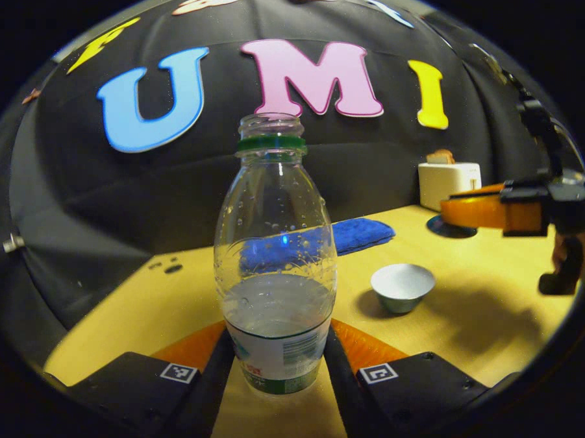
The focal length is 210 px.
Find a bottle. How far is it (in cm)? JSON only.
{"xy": [276, 274], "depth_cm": 8.3}
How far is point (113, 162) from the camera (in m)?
0.418
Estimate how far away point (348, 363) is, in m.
0.078
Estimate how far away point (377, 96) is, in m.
0.436
